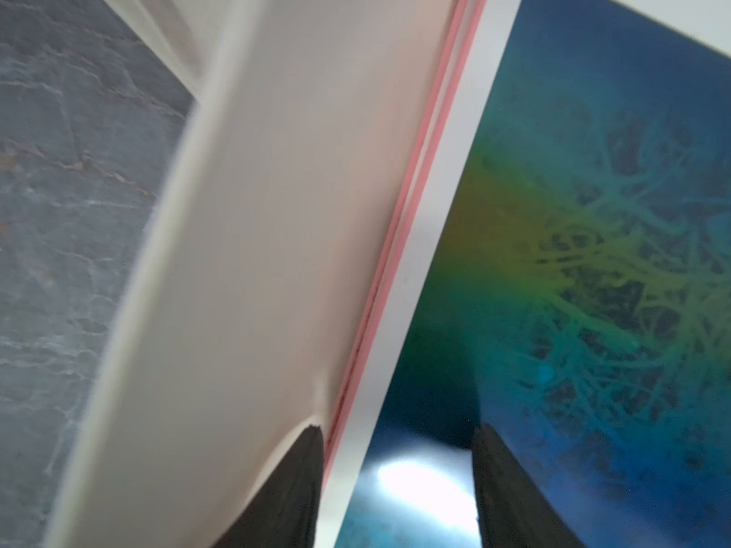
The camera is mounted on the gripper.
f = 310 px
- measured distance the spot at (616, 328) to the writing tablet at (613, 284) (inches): 0.6
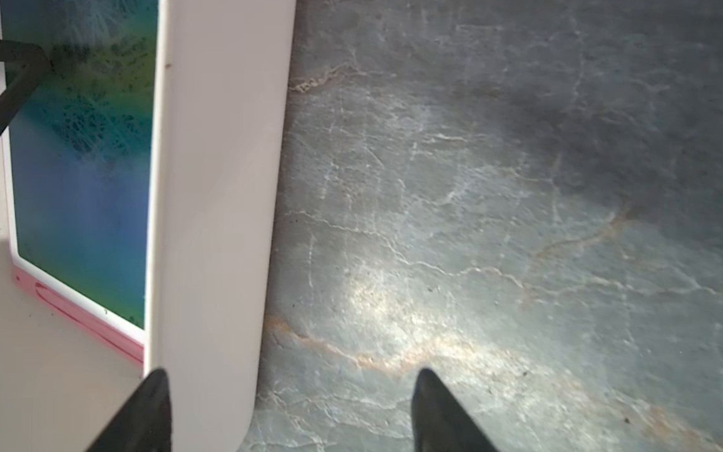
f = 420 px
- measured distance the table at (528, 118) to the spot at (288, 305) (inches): 4.7
